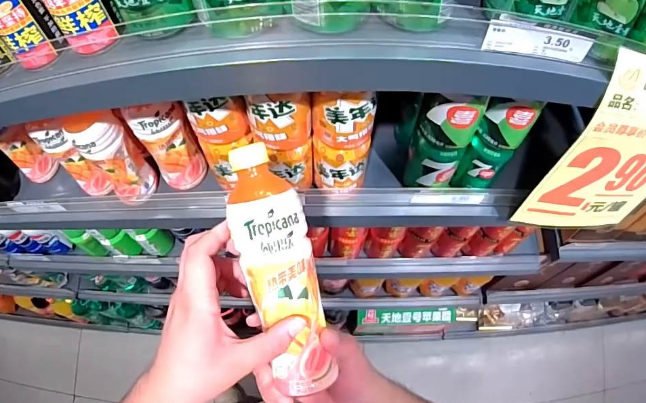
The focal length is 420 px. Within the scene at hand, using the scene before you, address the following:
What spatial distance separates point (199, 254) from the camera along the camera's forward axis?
31.2 centimetres

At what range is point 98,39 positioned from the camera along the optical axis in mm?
280

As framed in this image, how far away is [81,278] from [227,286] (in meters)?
0.94

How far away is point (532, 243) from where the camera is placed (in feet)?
2.67

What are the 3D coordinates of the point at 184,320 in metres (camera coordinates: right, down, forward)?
(-0.104, 0.092, 0.299)

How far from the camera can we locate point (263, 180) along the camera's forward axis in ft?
1.06

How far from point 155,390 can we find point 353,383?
18.1cm

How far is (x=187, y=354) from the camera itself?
0.967ft

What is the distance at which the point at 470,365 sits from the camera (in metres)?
1.48

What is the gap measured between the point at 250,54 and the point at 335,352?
0.25 m

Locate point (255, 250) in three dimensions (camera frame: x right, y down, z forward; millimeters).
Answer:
(-51, 37, 310)

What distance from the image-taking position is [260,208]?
12.05 inches

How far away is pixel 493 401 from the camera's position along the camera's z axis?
4.846 ft

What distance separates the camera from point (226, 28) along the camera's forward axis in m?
0.28

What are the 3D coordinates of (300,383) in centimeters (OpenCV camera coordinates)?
(-1.4, 15.2, 32.8)
